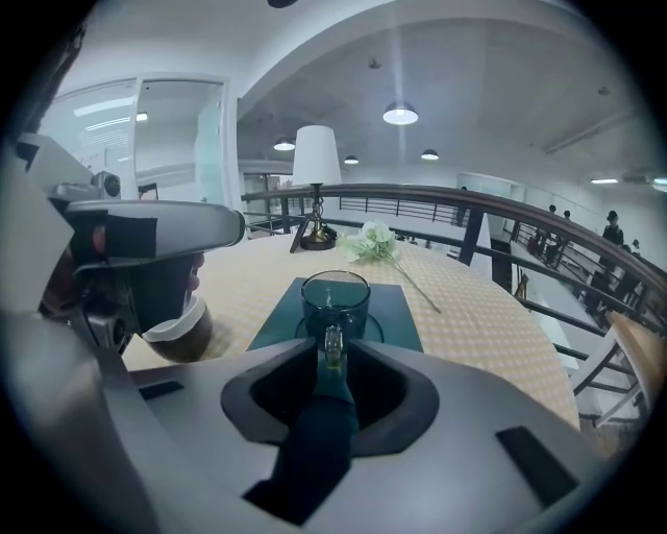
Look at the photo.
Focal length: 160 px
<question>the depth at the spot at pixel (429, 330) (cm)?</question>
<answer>~21.3 cm.</answer>
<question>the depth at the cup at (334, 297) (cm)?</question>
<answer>~14.4 cm.</answer>
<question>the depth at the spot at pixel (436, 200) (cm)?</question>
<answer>~60.6 cm.</answer>
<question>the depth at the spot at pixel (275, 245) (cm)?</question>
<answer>~57.4 cm.</answer>
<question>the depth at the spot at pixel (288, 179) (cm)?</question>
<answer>~511.7 cm.</answer>
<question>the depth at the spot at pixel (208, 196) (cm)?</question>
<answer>~172.9 cm.</answer>
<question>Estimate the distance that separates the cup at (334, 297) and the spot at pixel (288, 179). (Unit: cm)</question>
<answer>~605.1 cm.</answer>
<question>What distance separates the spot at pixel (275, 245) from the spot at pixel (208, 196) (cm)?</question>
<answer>~206.9 cm.</answer>
